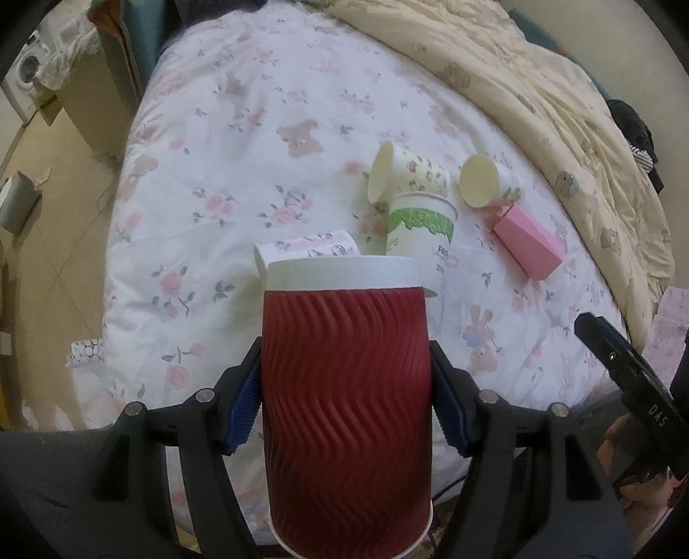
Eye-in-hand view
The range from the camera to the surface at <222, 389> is 3.0 in.
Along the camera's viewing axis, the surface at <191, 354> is 7.3 in out.
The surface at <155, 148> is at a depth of 8.5 in.
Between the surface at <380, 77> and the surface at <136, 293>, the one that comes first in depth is the surface at <136, 293>.
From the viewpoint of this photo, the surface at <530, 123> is 13.0 in away.
